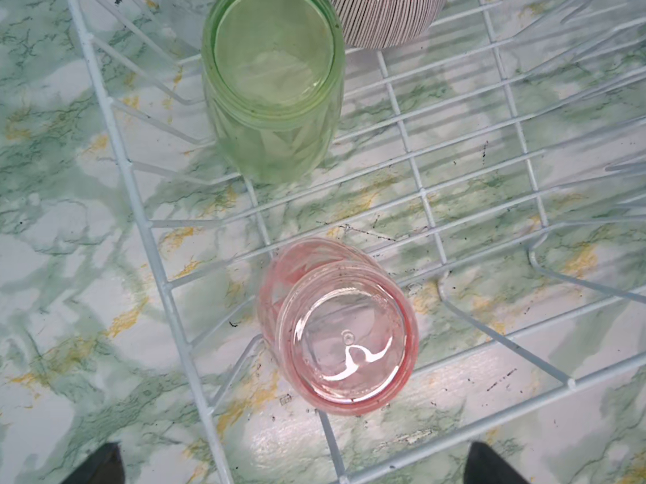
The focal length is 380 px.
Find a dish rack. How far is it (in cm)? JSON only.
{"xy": [583, 128], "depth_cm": 29.6}
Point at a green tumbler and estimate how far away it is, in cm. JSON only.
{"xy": [273, 36], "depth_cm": 16.4}
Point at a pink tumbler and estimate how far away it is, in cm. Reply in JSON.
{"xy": [334, 309], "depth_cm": 16.6}
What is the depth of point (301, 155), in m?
0.207
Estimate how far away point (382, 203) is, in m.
0.284
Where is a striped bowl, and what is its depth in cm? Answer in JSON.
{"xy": [387, 1], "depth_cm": 22.6}
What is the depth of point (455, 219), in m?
0.288
